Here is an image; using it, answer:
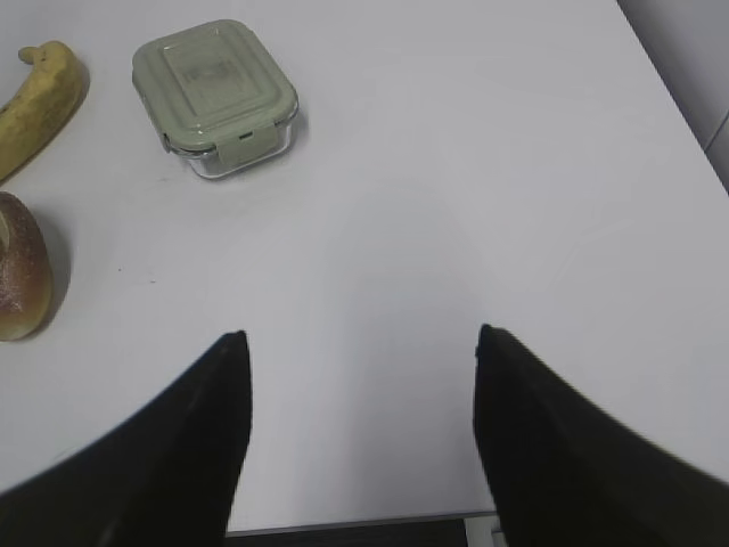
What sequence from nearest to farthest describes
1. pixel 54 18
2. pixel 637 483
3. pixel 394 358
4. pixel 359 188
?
1. pixel 637 483
2. pixel 394 358
3. pixel 359 188
4. pixel 54 18

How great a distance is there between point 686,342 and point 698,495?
1.167 feet

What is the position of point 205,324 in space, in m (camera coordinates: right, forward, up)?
(-0.112, 0.388, -0.049)

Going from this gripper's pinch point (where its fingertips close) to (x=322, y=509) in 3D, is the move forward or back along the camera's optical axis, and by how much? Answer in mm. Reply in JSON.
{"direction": "forward", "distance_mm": 199}

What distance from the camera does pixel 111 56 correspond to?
22.05 inches

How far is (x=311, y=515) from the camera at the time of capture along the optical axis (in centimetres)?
31.8

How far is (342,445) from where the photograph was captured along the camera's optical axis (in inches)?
13.39

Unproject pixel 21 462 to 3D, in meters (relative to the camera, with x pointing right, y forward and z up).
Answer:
(-0.208, 0.338, -0.126)

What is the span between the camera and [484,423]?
11.2cm

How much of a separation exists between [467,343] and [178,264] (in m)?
0.218

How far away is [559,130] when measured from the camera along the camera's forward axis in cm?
48.5

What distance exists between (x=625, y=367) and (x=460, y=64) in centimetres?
31.9

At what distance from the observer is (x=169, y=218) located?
442 mm

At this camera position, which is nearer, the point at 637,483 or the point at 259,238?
the point at 637,483

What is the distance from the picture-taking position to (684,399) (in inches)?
13.87

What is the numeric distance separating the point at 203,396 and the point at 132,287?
13.66 inches

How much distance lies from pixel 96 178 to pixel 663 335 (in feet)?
1.471

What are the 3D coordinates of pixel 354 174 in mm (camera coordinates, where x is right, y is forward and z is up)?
(-10, 464, 65)

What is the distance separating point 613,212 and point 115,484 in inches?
17.01

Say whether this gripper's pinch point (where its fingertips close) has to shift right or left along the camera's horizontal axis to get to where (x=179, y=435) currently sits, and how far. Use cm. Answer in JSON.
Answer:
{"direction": "left", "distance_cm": 2.5}

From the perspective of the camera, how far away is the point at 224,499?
0.102 metres

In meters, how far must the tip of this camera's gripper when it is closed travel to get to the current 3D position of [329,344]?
0.260

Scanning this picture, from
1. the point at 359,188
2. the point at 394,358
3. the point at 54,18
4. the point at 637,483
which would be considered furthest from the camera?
the point at 54,18

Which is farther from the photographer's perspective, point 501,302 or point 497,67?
point 497,67

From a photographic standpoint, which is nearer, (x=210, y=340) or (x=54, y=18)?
(x=210, y=340)

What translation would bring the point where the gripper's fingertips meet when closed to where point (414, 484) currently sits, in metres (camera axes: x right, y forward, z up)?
(0.028, 0.206, -0.109)

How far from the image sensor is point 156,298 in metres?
0.401
